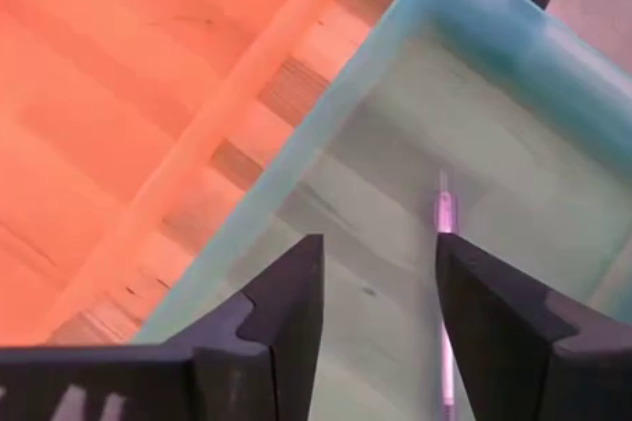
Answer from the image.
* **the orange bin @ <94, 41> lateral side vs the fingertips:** left
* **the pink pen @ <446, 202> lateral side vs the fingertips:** right
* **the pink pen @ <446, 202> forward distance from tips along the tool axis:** 12.6 centimetres
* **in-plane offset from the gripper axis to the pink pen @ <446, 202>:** 4.5 centimetres to the right; 4.3 centimetres down
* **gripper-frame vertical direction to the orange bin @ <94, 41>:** up
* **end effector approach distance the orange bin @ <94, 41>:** 16.1 centimetres
